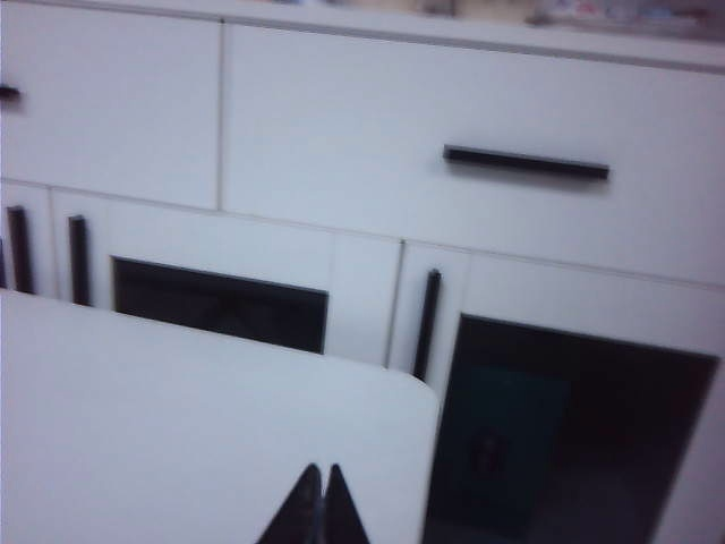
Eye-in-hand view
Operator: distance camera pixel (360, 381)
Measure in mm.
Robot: 476 mm.
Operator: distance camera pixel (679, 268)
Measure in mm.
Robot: 486 mm.
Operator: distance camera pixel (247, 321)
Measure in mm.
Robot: 585 mm.
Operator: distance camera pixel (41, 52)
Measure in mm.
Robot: 532 mm.
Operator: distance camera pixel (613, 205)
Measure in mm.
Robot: 480 mm.
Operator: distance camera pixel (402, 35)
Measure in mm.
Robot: 467 mm.
